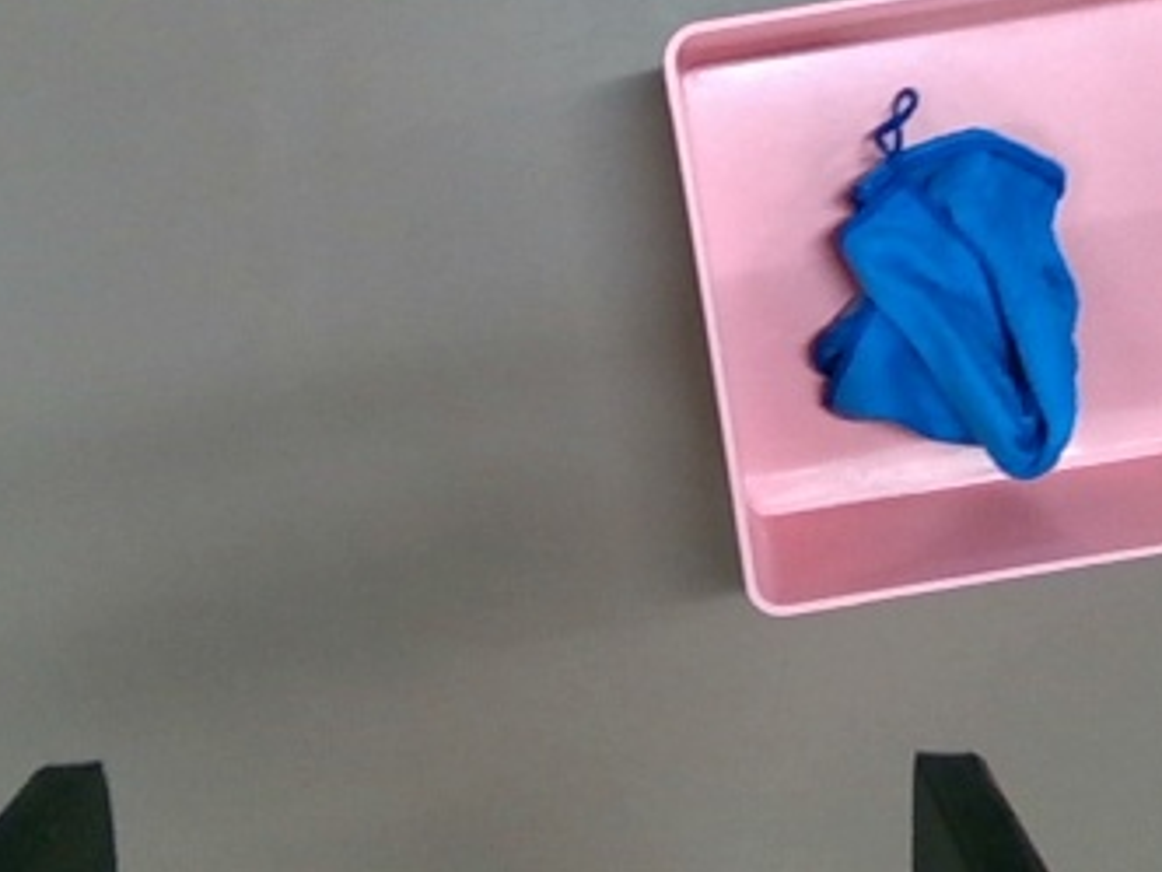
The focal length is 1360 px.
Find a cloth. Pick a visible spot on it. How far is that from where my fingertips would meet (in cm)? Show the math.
Where the fingertips would meet: at (514, 782), depth ≈ 16.4 cm
Cloth: at (957, 334), depth ≈ 58.7 cm
Ahead = object depth − fingertip depth = 58.7 − 16.4 = 42.3 cm
Right of the fingertips ≈ 16.4 cm
Down from the fingertips ≈ -4.0 cm
Distance = √(ahead² + right² + down²) = √(42.3² + 16.4² + (-4.0)²) = 45.5 cm
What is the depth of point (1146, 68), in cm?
61.5
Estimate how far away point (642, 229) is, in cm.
63.0
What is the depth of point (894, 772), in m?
0.662
